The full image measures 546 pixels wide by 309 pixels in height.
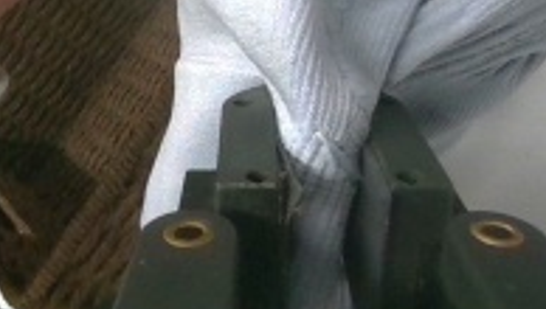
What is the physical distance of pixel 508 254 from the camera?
2.63 inches

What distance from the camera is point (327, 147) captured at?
8.6 centimetres

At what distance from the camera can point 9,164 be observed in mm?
479

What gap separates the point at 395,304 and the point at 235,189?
25mm

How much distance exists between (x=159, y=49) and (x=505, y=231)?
0.44 meters

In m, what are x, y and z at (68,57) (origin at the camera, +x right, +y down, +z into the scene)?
(-0.164, -0.078, 0.479)

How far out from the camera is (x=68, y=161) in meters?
0.49

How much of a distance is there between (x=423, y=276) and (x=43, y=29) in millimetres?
443

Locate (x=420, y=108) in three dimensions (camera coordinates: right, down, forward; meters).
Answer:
(0.025, -0.008, 0.106)

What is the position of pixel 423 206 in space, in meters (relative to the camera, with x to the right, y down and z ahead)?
(0.018, 0.006, 0.074)

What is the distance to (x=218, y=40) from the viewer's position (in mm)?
110

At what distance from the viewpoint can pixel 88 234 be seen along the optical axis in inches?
9.89

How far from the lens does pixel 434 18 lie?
9.1 cm

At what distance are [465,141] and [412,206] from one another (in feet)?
0.79

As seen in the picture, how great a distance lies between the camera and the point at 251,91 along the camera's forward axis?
101mm

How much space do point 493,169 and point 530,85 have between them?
0.05 metres

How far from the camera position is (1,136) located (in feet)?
1.53

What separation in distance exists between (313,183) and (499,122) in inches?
9.14
